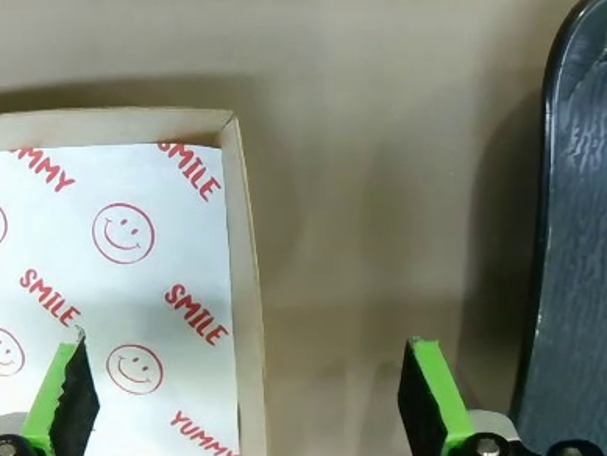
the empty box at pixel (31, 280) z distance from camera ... 0.150 m
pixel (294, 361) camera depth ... 0.163 m
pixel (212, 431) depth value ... 0.167 m
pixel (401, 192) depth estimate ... 0.149 m
